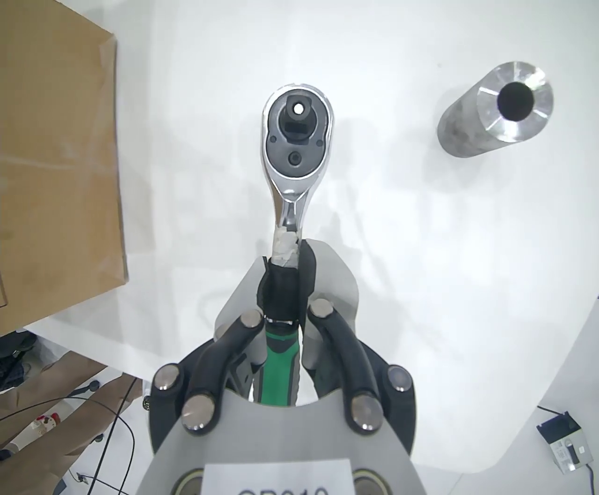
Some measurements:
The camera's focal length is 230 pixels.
Q: In three-dimensional space, how far apart are the surface at x=430, y=155 and the surface at x=316, y=479?
A: roughly 18.6 centimeters
Q: I need the actual distance from the surface at x=449, y=133 to the surface at x=150, y=229, not the on-screen one.
A: roughly 26.6 centimeters
Q: The surface at x=150, y=229 or the dark central bore @ x=516, y=101: which one is farther away from the camera?
A: the surface at x=150, y=229
Q: Camera distance of the surface at x=449, y=133?
A: roughly 13.9 centimeters
Q: Say the depth of the surface at x=416, y=257.
A: roughly 17.7 centimeters
Q: From where this photo was taken, how far away is the surface at x=106, y=159?
A: roughly 20.4 centimeters
Q: Along the viewing direction, how far away is the surface at x=219, y=132?
A: roughly 18.6 centimeters
